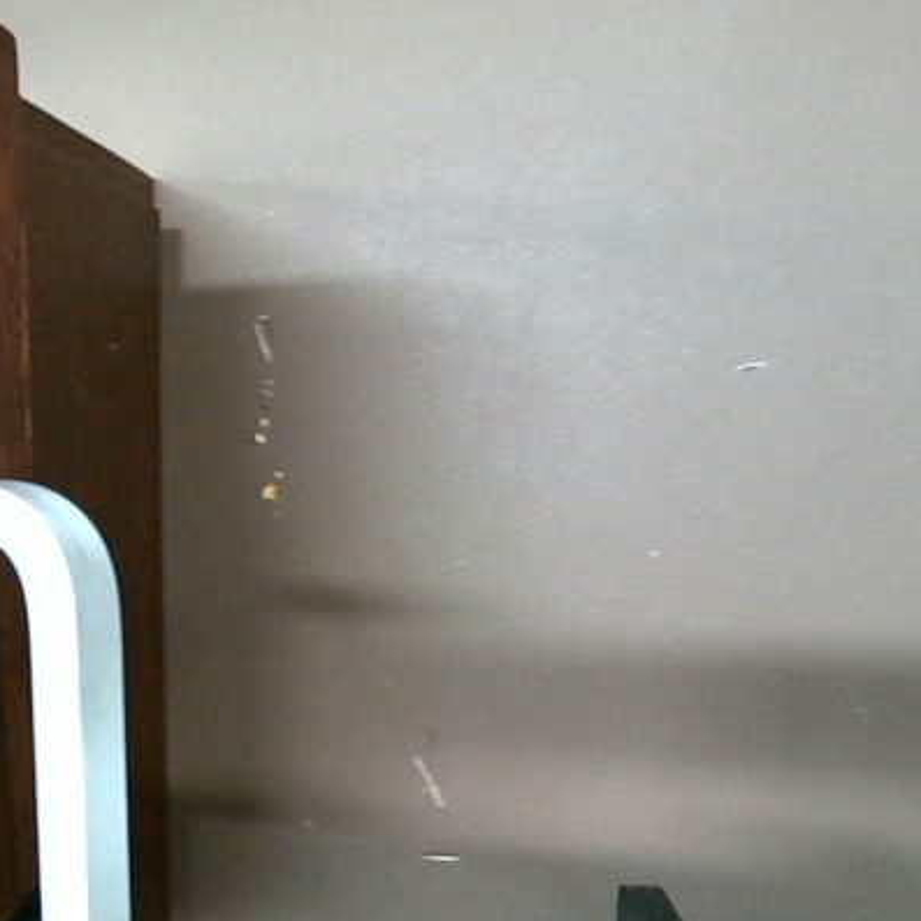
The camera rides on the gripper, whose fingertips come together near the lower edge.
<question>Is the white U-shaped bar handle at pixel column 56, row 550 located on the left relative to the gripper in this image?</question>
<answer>yes</answer>
